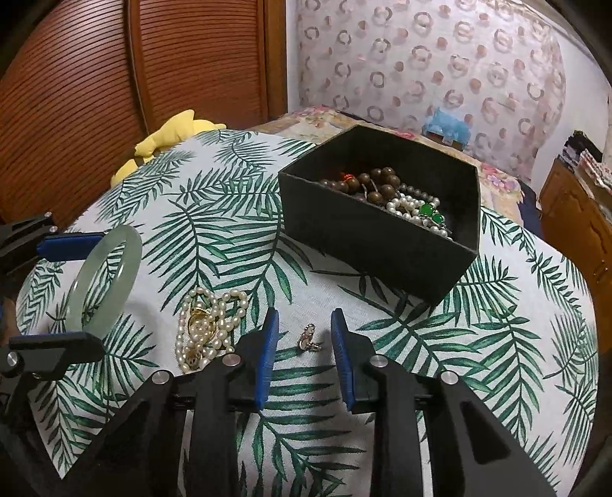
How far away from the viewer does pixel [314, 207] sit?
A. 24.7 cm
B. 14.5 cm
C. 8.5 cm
B
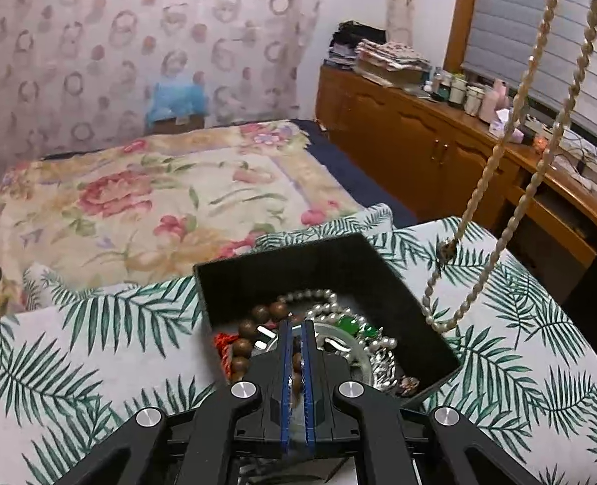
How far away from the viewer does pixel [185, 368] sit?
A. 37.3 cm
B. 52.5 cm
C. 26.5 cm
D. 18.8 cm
D
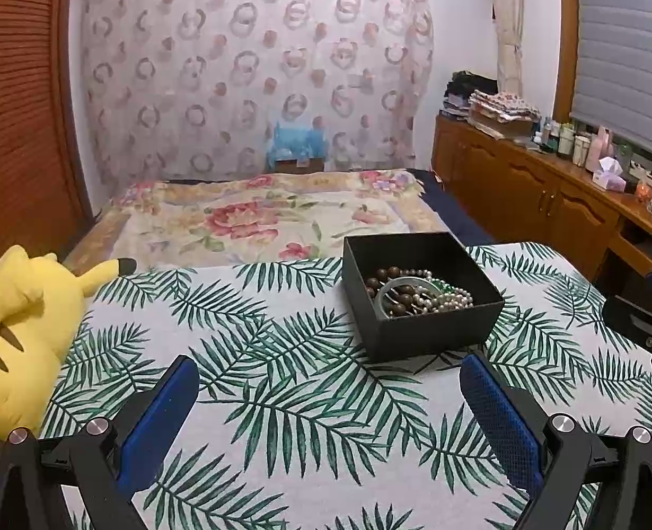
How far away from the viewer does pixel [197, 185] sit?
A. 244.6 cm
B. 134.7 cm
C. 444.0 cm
B
